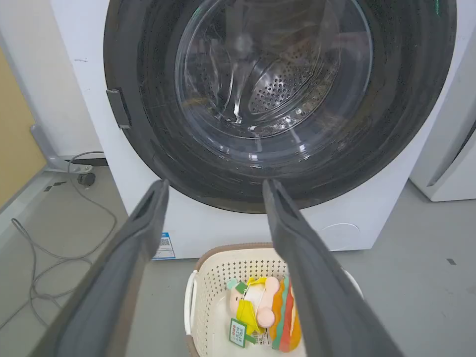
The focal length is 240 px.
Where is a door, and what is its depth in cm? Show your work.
Pixel: (143, 64)
Edge pixels: (123, 106), (432, 106)
Span in pixels = 432 - 123 = 309 px
True span ~ 46.3 cm
Depth = focal length * true span / span in pixels = 240 * 46.3 / 309 = 36.0 cm
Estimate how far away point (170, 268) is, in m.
0.663
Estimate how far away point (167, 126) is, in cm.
40.7
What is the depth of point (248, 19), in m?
0.360
